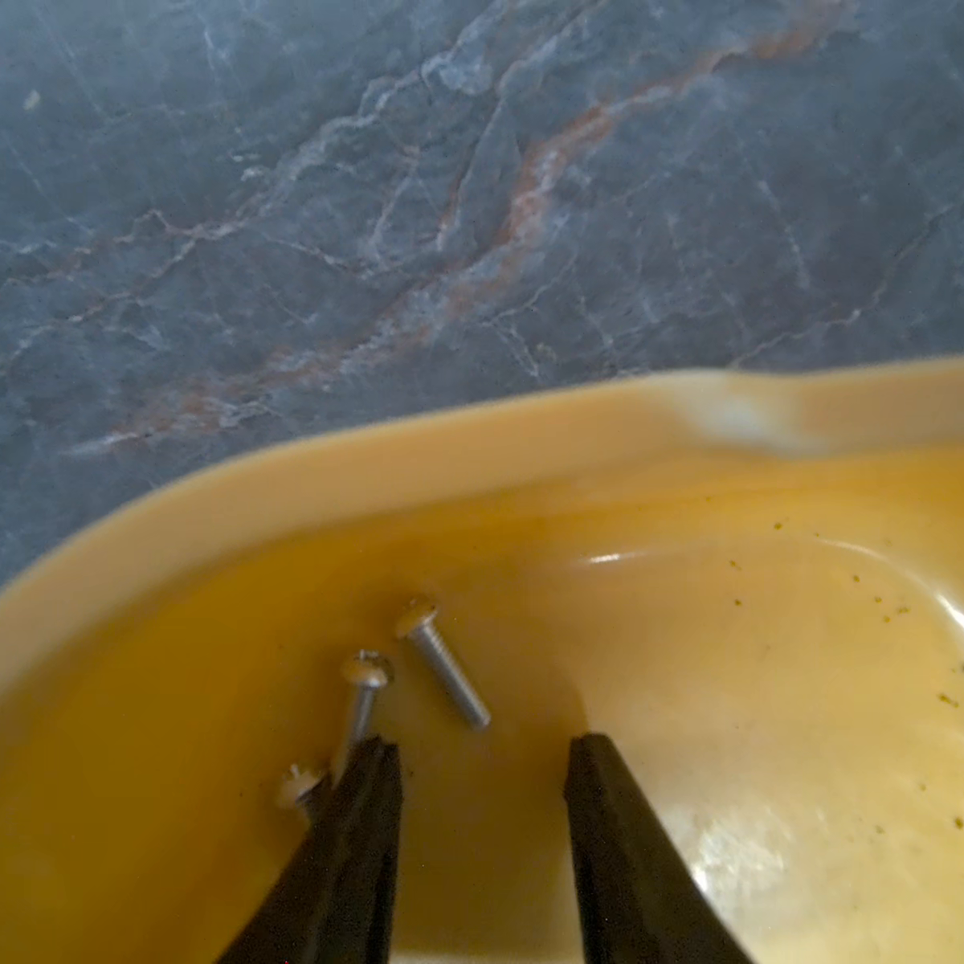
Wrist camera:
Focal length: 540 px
the screw at x=417, y=624 forward separation from the jaw tips along the tool axis ... 1 centimeter.
offset from gripper axis to the screw at x=417, y=624 ... 1 centimeter left and 2 centimeters up.
